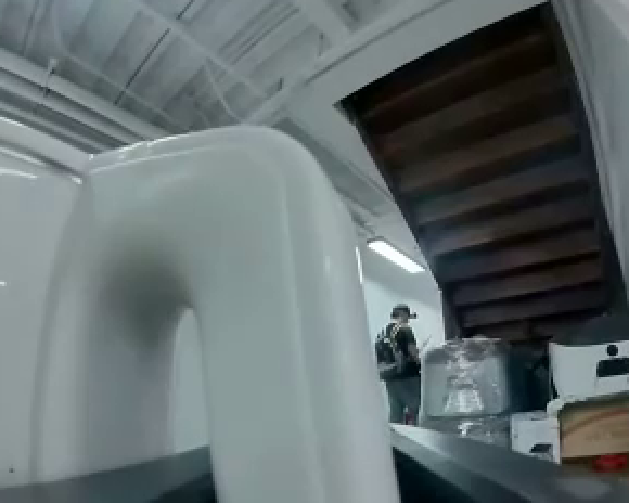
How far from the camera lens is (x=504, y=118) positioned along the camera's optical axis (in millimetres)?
1694

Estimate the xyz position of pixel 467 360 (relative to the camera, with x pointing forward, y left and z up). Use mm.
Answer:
(1690, -872, -621)

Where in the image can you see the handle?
(287, 358)

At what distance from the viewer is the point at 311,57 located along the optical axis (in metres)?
1.86

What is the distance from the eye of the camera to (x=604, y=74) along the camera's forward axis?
1.23 metres

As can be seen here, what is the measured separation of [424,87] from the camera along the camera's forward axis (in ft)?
5.71

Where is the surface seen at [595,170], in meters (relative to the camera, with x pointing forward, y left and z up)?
(1.568, -1.675, 0.520)

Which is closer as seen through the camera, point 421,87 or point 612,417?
point 612,417

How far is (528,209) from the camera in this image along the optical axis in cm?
200.7

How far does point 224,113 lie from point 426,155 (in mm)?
1448

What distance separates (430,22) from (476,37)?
0.42 metres

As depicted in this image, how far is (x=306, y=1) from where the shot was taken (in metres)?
1.34

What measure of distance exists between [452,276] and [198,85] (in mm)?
2356

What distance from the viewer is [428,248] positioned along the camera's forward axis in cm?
244.1

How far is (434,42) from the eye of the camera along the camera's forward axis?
1.43 m

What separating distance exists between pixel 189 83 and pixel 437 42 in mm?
1542

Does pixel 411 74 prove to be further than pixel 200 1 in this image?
Yes

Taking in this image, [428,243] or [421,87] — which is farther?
[428,243]
